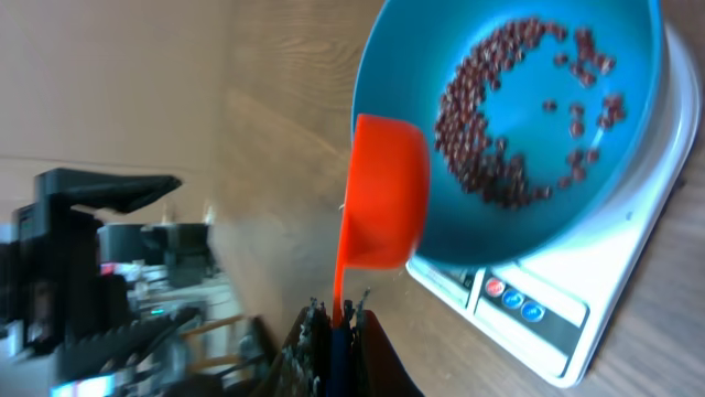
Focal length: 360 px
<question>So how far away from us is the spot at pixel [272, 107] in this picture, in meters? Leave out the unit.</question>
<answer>0.631</answer>
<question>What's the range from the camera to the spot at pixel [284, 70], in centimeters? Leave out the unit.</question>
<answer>58.6</answer>
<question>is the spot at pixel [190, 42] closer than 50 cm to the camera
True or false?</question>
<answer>False</answer>
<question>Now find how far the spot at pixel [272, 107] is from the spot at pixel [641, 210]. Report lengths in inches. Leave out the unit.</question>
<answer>22.0</answer>
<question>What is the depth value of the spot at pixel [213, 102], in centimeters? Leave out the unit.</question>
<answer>87.0</answer>
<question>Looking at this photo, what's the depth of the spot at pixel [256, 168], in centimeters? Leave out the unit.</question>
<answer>69.9</answer>
